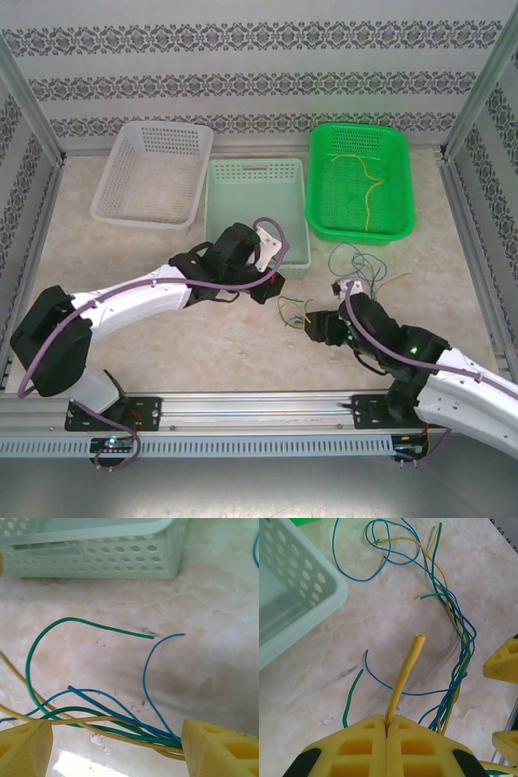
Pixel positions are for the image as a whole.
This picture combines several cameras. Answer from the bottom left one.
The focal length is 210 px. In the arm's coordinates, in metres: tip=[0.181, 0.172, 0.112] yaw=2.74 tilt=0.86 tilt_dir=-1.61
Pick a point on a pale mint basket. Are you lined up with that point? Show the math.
Pale mint basket: at (105, 564)
Where the gripper would land, going straight down: (161, 726)
Offset right in the image ≈ -0.039 m
Offset up in the image ≈ 0.157 m
Image right, in the arm's axes = (cos(yaw), sin(yaw)) = (cos(2.74), sin(2.74)) = (-0.920, 0.391)
Image up, in the arm's axes = (-sin(yaw), cos(yaw)) = (-0.391, -0.920)
Move = offset right · image right + offset up · image up = -0.039 · (-0.920, 0.391) + 0.157 · (-0.391, -0.920) = (-0.026, -0.160) m
Goal = tip + move = (0.181, 0.172) + (-0.026, -0.160) = (0.155, 0.012) m
Distance to move = √((-0.026)² + (-0.160)²) = 0.162 m
Lined up (within 0.02 m)? 0.162 ≥ 0.02, so no
